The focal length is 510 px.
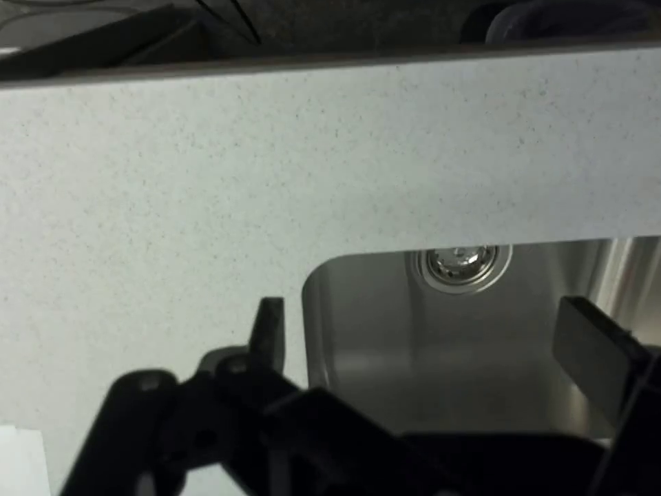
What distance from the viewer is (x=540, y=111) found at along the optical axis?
1.214 feet

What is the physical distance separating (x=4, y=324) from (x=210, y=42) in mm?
768

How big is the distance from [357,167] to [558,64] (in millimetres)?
155

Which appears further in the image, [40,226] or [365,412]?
[365,412]

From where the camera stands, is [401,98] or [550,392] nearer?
[401,98]

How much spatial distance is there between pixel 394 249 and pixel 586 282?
33.7 centimetres

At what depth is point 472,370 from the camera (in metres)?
0.695

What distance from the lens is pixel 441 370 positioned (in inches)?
27.34

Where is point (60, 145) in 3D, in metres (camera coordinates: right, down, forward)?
(-0.198, -0.075, 0.366)

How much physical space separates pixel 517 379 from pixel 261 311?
63.6cm

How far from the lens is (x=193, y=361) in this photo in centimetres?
47.9

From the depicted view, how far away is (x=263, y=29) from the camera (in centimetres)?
102.3

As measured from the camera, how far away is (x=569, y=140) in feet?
1.257

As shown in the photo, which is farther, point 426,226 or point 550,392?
point 550,392

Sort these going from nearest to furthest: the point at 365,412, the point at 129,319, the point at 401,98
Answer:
the point at 401,98
the point at 129,319
the point at 365,412

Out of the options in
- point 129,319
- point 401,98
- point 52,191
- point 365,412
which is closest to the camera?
point 401,98

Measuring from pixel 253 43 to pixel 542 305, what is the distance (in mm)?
760

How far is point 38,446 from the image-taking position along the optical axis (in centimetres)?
52.6

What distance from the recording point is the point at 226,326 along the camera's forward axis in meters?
0.460

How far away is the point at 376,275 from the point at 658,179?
31.4cm

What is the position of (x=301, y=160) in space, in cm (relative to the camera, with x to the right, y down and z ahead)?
(-2.2, -6.6, 38.1)

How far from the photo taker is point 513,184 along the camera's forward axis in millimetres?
399

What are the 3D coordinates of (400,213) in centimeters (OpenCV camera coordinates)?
(5.6, -2.8, 40.8)
